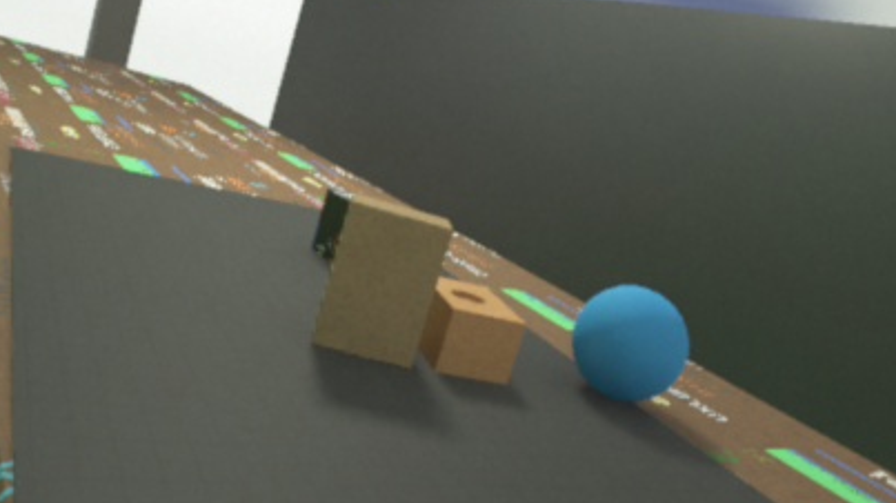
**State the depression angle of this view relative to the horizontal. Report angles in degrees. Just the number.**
10

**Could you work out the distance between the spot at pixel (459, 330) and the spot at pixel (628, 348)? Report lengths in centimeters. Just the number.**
10.5

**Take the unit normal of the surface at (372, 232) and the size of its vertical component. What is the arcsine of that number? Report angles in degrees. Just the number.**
0

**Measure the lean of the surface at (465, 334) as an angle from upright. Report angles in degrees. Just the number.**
0

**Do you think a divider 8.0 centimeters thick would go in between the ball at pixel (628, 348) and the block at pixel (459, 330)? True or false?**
false

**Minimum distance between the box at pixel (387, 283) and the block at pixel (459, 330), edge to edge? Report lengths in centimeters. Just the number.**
1.0

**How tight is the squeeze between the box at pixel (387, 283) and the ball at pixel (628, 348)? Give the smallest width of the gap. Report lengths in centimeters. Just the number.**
10.4

